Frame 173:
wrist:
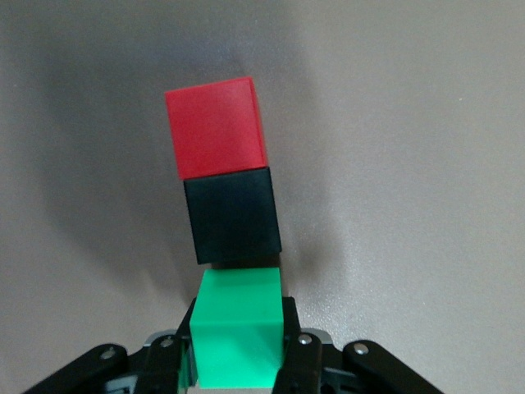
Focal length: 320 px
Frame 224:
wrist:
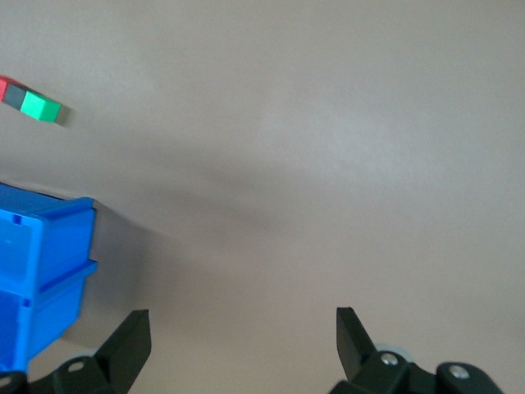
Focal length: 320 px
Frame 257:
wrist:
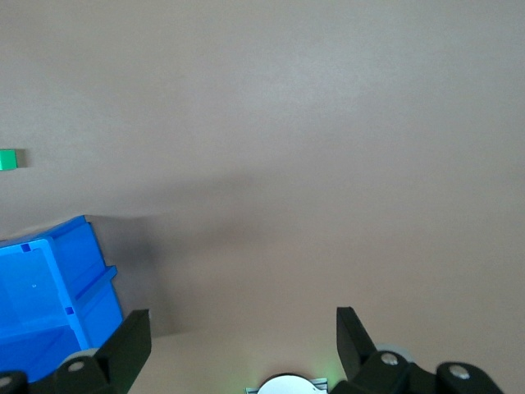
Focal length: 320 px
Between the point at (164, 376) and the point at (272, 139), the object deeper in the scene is the point at (164, 376).
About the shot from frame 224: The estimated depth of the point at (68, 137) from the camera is 56 cm.
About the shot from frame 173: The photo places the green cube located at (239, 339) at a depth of 11 cm.
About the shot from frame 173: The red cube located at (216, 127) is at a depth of 12 cm.
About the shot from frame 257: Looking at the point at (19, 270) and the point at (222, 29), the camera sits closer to the point at (222, 29).
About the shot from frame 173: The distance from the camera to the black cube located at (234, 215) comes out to 12 cm.
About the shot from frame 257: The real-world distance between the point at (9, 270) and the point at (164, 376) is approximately 39 cm.
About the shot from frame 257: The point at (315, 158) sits 59 cm from the camera.
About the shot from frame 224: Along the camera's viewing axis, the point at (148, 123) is 54 cm out.
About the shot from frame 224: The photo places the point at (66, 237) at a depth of 49 cm.
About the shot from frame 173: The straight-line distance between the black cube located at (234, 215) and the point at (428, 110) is 11 cm.
